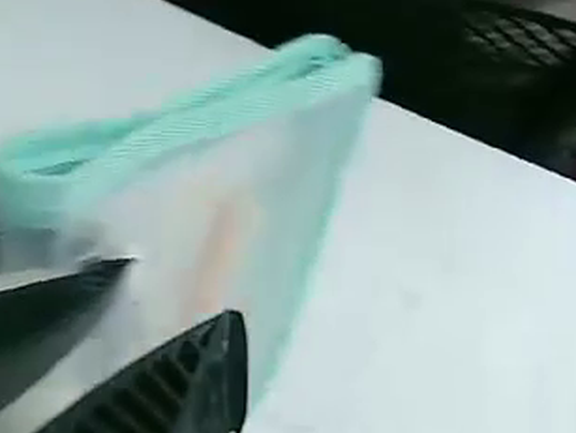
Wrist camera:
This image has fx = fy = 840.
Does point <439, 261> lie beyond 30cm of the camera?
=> yes
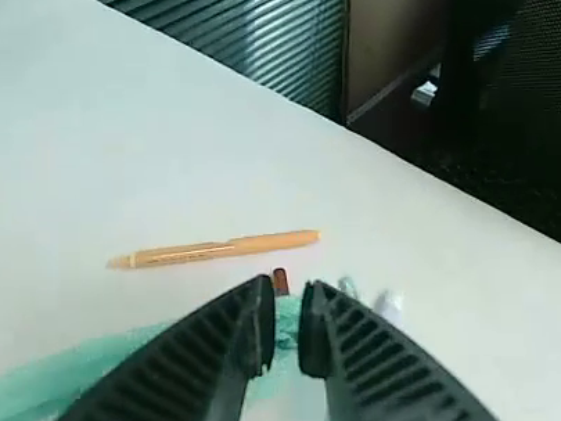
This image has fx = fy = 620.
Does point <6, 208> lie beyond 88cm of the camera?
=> no
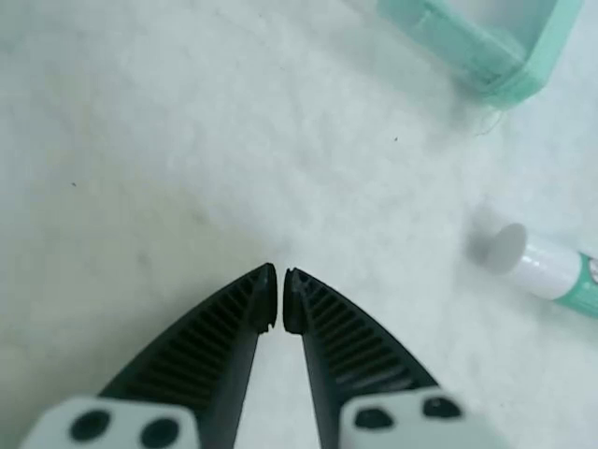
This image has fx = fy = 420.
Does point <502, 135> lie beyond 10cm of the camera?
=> yes
